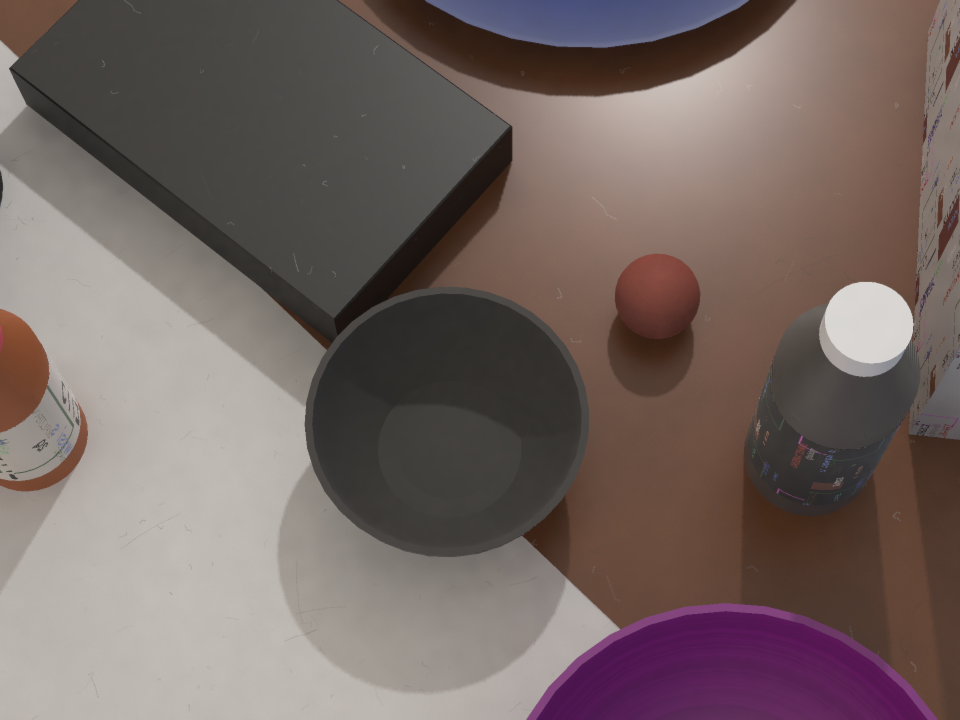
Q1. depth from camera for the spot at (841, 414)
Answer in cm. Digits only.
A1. 68.0

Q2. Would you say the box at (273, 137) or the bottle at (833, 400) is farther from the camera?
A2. box

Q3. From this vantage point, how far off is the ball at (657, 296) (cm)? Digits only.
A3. 78.1

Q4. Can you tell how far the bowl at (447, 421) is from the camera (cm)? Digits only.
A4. 79.5

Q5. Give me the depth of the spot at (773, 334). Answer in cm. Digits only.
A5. 81.0

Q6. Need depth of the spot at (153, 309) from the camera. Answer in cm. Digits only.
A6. 81.9

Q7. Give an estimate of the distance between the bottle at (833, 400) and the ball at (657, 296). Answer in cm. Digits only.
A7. 12.3

